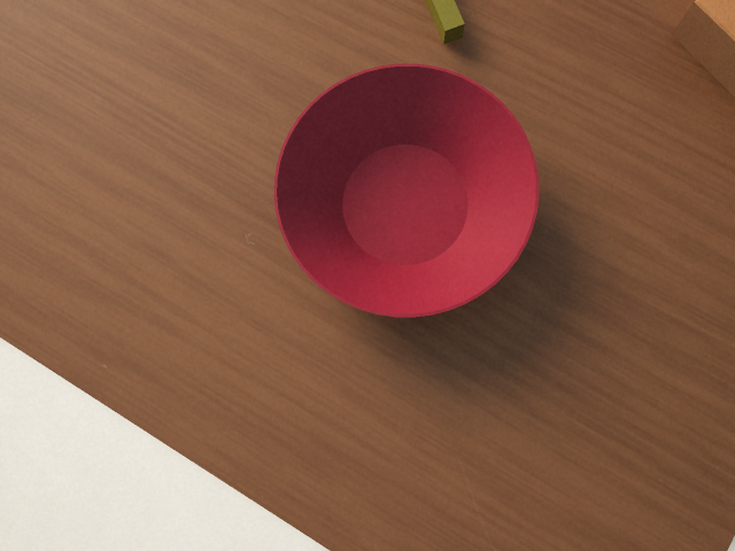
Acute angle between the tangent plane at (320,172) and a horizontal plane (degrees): 45
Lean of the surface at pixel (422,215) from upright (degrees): 90
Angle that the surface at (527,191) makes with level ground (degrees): 48
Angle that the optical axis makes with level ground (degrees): 79
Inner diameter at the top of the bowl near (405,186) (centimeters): 9
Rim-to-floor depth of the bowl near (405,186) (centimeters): 2
